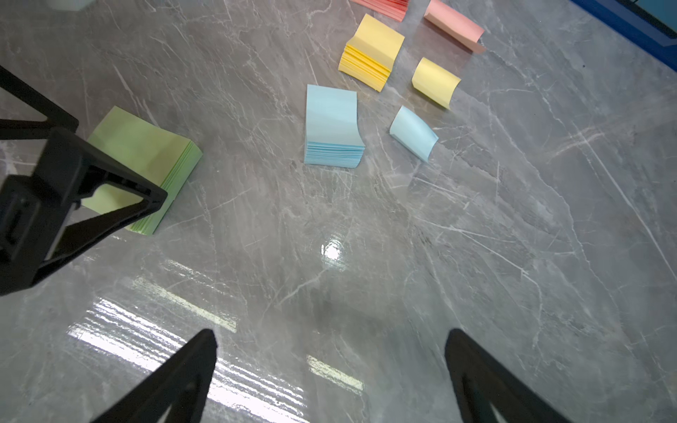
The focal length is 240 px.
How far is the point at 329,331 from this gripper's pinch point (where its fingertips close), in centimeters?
12.1

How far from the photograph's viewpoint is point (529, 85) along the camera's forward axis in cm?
31.1

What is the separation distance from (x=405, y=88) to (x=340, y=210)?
0.157 metres

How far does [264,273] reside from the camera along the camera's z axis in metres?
0.204

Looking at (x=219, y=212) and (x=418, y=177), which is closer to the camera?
(x=219, y=212)

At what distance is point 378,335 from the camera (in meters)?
0.212

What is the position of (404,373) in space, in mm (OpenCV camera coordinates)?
(65, 139, 210)

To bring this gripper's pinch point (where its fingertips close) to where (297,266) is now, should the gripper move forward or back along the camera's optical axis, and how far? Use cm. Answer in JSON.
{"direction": "forward", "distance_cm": 11.5}

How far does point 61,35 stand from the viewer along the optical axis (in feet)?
0.687

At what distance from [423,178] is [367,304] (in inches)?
5.28

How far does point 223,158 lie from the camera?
21.6 cm

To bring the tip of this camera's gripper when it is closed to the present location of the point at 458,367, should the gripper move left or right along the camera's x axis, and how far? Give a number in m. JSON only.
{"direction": "right", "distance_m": 0.046}

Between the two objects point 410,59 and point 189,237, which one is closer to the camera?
point 189,237

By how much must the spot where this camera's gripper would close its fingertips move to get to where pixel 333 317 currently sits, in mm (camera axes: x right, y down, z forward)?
(1, 40, 113)

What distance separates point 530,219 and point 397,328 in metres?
0.196

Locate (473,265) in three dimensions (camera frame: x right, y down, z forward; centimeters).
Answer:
(14.7, 5.6, 24.4)

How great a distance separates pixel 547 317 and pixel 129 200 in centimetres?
39.3

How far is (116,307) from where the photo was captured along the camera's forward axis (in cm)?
17.9

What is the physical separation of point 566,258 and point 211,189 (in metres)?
0.384

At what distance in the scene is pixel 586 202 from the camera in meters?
0.290

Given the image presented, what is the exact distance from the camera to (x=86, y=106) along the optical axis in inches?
7.96

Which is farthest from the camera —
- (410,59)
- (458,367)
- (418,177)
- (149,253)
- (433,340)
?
(410,59)

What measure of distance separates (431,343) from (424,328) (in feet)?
0.047

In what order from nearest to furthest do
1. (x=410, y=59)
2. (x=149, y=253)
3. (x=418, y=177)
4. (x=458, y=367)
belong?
(x=458, y=367) → (x=149, y=253) → (x=418, y=177) → (x=410, y=59)

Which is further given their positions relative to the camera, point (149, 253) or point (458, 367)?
point (149, 253)

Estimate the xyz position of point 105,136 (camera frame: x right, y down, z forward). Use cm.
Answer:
(-18.5, -5.3, 19.5)

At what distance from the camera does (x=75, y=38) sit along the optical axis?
211 mm
